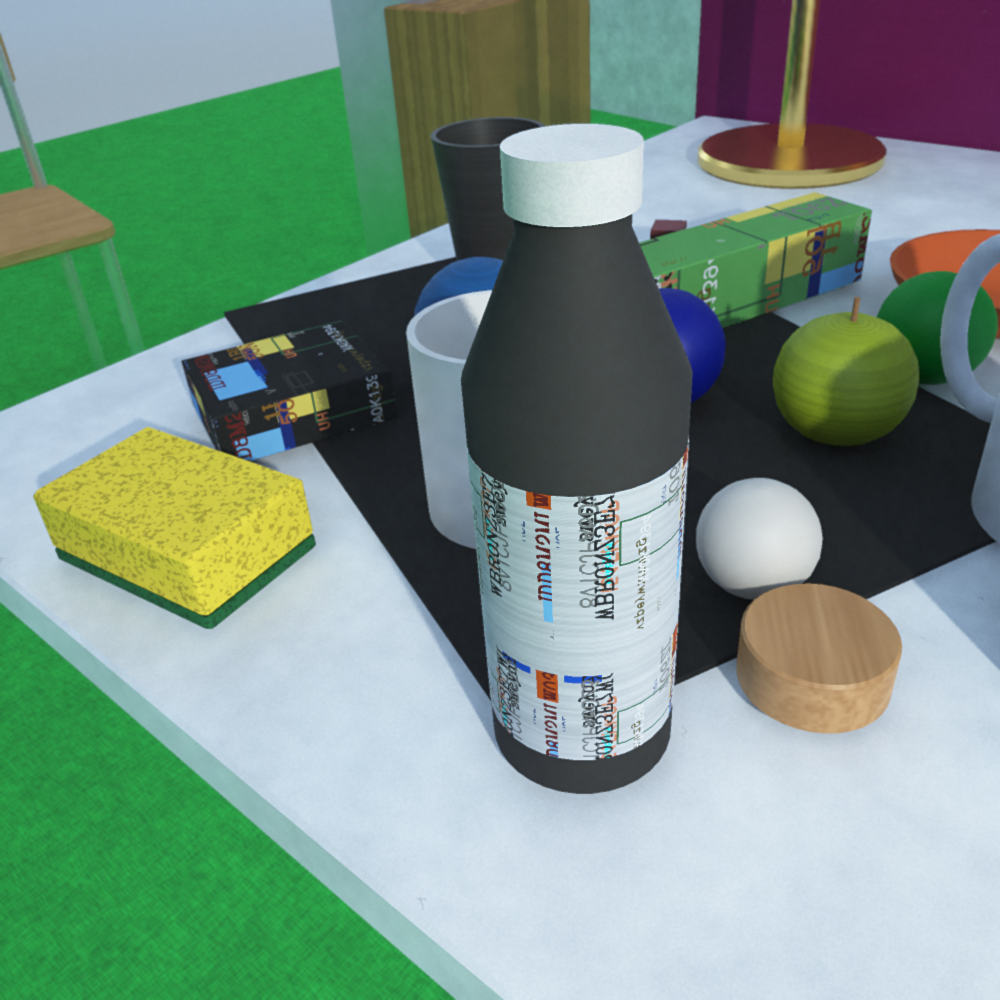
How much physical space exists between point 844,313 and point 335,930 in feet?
3.172

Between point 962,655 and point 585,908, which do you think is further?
point 962,655

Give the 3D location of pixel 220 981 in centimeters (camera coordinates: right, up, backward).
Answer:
(-31.2, -53.8, -106.2)

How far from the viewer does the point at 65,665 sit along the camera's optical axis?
4.924 feet

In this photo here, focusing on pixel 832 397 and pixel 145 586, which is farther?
pixel 832 397

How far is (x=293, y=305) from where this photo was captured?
593 millimetres

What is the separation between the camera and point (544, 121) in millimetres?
2404

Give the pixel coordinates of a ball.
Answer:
(758,537)

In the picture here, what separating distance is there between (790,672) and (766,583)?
4.4cm

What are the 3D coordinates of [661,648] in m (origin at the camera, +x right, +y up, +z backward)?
(0.044, -0.040, -0.257)

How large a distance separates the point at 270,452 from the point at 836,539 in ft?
0.828

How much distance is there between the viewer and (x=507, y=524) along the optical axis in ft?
0.755

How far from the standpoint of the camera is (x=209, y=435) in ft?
1.507

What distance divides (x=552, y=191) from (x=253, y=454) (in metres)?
0.282

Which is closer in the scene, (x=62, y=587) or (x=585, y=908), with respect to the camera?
(x=585, y=908)

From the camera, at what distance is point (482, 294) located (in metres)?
0.379

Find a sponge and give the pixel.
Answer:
[178,524]

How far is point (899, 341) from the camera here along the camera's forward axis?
0.393 m

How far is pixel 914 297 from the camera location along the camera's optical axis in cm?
43.5
